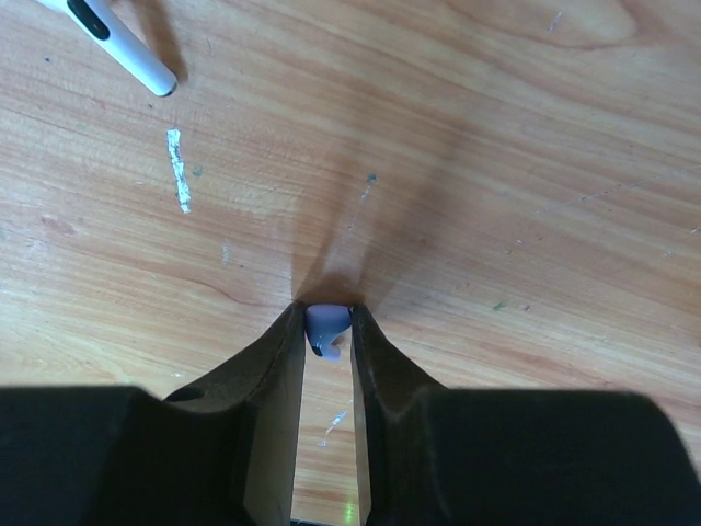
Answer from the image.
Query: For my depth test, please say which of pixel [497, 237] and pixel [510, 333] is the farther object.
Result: pixel [510, 333]
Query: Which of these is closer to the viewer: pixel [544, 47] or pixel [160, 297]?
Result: pixel [544, 47]
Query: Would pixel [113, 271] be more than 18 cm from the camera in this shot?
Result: No.
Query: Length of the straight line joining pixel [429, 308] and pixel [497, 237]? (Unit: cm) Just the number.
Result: 3.6
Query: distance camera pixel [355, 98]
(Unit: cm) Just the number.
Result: 9.7
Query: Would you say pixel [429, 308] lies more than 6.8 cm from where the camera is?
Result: Yes.
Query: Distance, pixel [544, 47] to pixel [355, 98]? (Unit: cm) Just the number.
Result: 4.1
